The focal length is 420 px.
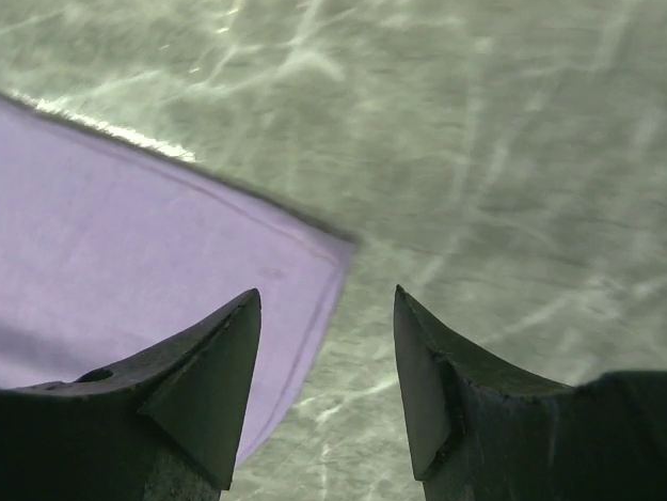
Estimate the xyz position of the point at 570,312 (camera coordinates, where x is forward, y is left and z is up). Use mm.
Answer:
(213, -122, -32)

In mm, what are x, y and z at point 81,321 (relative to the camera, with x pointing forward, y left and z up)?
(228, 137, -38)

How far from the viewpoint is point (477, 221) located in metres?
0.192

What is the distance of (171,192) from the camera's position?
0.191 m

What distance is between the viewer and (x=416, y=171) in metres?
0.182

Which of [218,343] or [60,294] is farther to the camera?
[60,294]

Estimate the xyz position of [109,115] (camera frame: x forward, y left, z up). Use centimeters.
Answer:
(17.6, 9.4, 5.6)

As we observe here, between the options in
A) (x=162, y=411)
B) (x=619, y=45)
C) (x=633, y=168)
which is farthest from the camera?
(x=633, y=168)

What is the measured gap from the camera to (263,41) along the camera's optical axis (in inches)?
6.31

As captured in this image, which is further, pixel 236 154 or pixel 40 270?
pixel 40 270

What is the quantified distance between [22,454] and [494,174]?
17.9cm

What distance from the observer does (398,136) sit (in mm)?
175

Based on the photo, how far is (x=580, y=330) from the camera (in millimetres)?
218

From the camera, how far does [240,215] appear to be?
0.195 meters

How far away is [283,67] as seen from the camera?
0.540 ft

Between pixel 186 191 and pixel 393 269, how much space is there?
103 mm

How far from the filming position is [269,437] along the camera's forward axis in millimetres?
266

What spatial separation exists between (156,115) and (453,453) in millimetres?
168

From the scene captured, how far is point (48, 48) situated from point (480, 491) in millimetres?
205

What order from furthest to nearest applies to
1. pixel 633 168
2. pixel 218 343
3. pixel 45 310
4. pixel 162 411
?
pixel 45 310
pixel 633 168
pixel 218 343
pixel 162 411

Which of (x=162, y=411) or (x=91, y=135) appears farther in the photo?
(x=91, y=135)

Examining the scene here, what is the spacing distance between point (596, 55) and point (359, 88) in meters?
0.091

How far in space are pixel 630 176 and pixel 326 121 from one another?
13.4 cm
